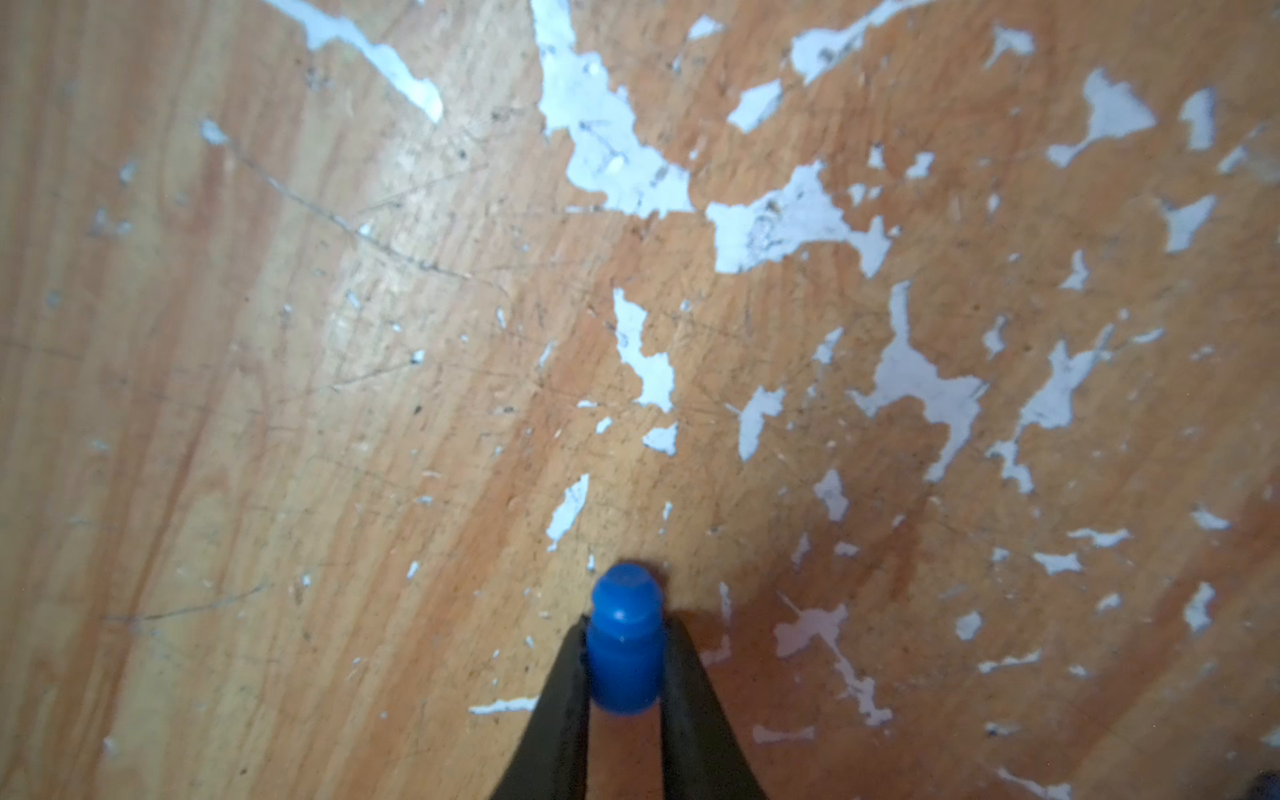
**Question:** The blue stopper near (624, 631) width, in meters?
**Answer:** about 0.015 meters

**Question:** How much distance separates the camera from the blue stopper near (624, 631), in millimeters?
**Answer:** about 83 millimeters

